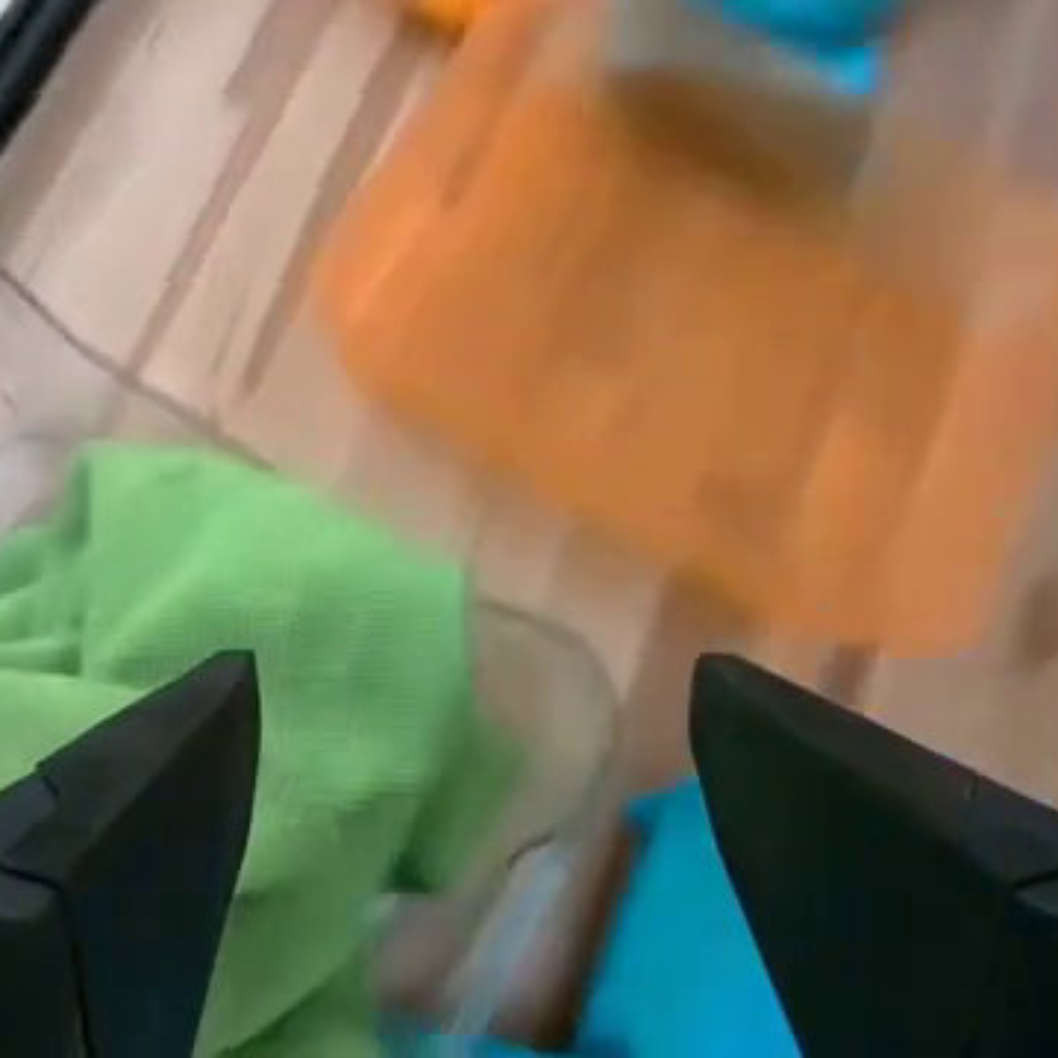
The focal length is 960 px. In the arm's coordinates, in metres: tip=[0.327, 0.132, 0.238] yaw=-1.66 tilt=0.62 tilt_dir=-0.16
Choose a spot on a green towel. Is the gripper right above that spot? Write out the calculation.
Green towel: pixel (189, 559)
Spot straight below the gripper: (421, 754)
Gap right in the image: about -0.060 m
Gap up in the image: about 0.053 m
Image right, in the arm's axes = (cos(yaw), sin(yaw)) = (cos(-1.66), sin(-1.66)) = (-0.089, -0.996)
Image up, in the arm's axes = (-sin(yaw), cos(yaw)) = (0.996, -0.089)
Move = gap right * image right + gap up * image up = -0.060 * (-0.089, -0.996) + 0.053 * (0.996, -0.089) = (0.058, 0.055) m
New position = tip + move = (0.327, 0.132) + (0.058, 0.055) = (0.385, 0.187) m
Length of the move = sqrt(0.058^2 + 0.055^2) = 0.080 m
Lined up (within 0.02 m)? 0.080 >= 0.02, so no
